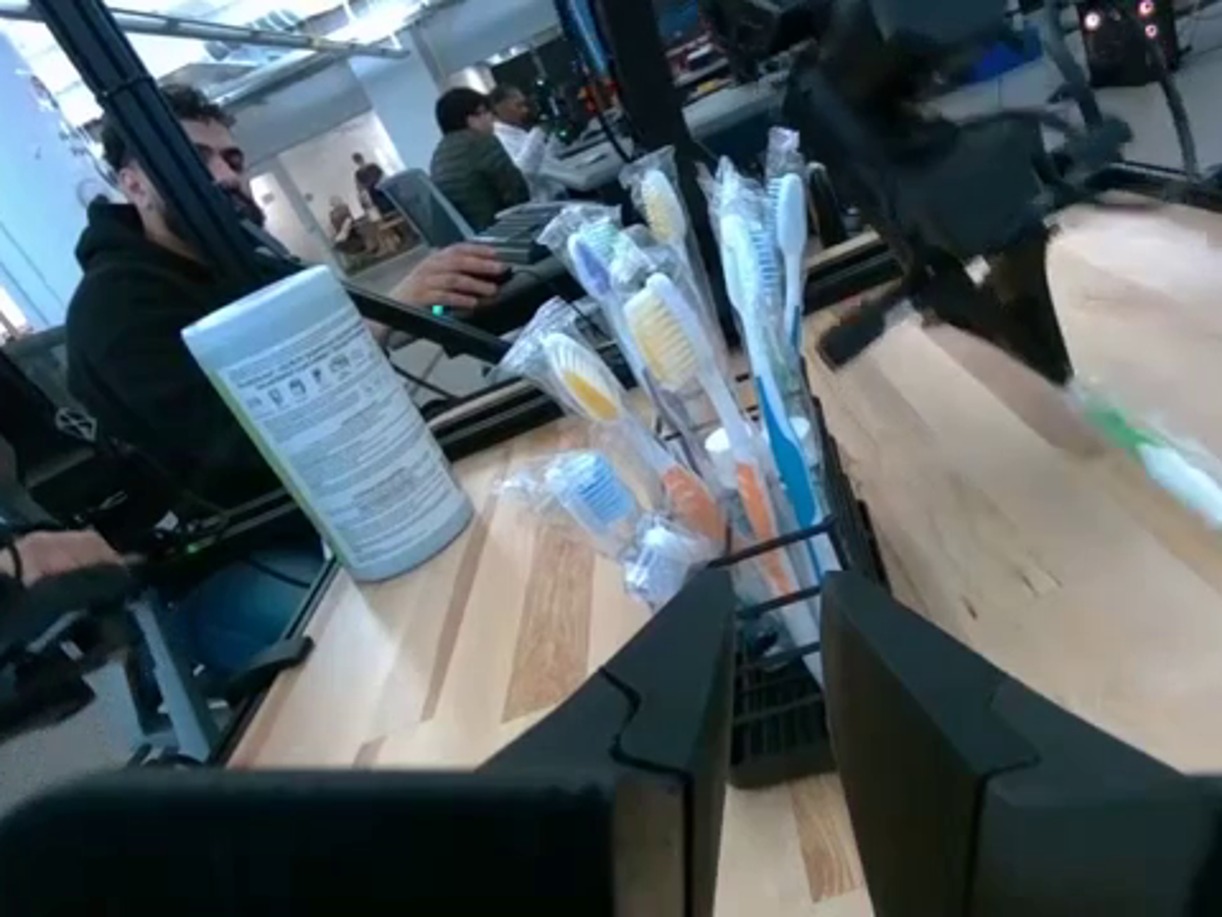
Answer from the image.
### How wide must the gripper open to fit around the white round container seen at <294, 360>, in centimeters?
10.1 cm

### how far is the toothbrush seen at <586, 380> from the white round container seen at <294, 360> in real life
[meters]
0.392 m

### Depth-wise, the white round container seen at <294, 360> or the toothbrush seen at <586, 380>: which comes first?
the toothbrush

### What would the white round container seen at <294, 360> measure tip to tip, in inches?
8.5 in

